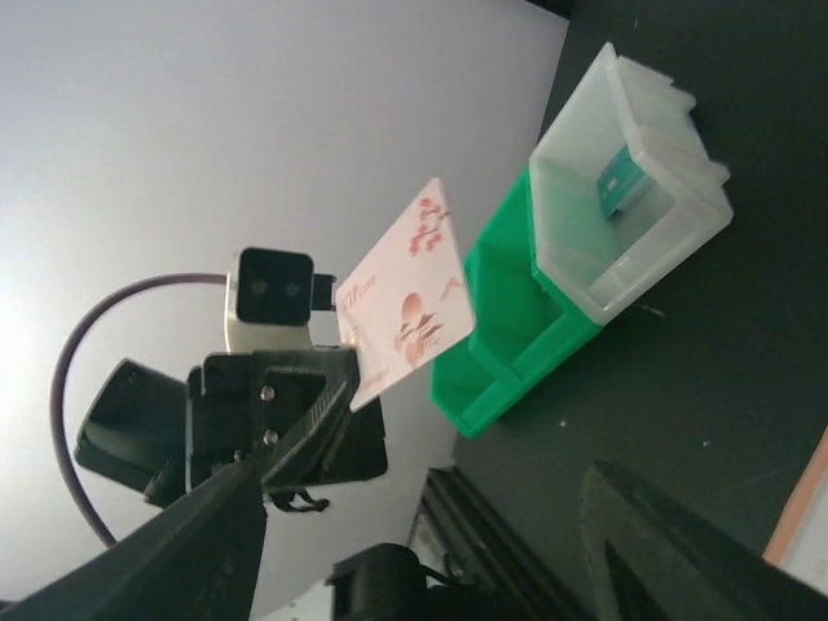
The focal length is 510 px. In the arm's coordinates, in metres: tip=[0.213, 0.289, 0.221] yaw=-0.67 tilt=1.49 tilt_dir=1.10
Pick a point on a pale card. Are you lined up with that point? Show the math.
Pale card: at (404, 304)
Going straight down, the gripper lands: right of the picture
Error right in the picture ≈ -0.019 m
Error up in the picture ≈ 0.081 m
Picture right, in the arm's axes = (cos(yaw), sin(yaw)) = (cos(-0.67), sin(-0.67)) = (0.784, -0.621)
Picture up, in the arm's axes = (-sin(yaw), cos(yaw)) = (0.621, 0.784)
Move = error right · picture right + error up · picture up = -0.019 · (0.784, -0.621) + 0.081 · (0.621, 0.784) = (0.035, 0.075) m
Goal = tip + move = (0.213, 0.289) + (0.035, 0.075) = (0.248, 0.364) m
Distance to move = √(0.035² + 0.075²) = 0.083 m
Lined up (within 0.02 m)? 0.083 ≥ 0.02, so no
